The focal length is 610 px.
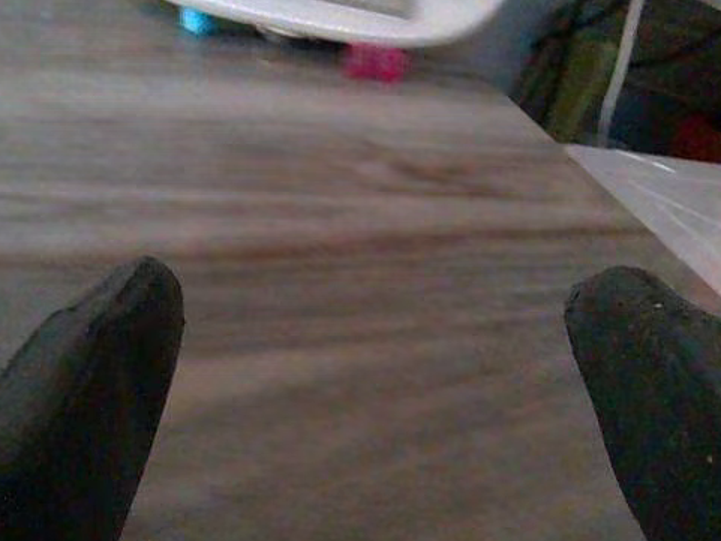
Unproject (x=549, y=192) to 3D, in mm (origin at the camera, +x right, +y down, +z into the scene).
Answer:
(90, -38, 293)

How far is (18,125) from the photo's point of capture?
204 millimetres

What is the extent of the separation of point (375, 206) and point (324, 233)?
3.3cm

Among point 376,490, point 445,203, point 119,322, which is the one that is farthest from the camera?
point 445,203

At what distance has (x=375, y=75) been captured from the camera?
0.345 metres

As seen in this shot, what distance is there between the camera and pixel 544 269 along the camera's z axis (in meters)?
0.233

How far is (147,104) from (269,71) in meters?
0.087

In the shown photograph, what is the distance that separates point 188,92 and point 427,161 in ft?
0.370

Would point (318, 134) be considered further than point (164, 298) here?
Yes

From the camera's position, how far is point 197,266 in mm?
173

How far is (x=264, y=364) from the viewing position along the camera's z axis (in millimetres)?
150

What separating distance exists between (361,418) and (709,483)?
0.290 feet

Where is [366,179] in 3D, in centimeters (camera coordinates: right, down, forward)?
(0.2, -3.8, 24.7)

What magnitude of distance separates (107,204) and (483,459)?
0.432 ft

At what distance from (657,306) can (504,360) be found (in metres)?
0.101

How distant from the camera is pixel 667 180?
0.365m

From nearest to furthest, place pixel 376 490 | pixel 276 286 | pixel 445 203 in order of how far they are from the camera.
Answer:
pixel 376 490, pixel 276 286, pixel 445 203

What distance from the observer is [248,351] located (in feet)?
0.500

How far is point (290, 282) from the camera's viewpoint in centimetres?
18.0

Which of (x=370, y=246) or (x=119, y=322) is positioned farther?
(x=370, y=246)

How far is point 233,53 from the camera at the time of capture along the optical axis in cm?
31.7

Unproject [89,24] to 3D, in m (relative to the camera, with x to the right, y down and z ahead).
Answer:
(-0.136, -0.123, 0.292)

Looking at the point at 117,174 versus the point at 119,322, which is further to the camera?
the point at 117,174
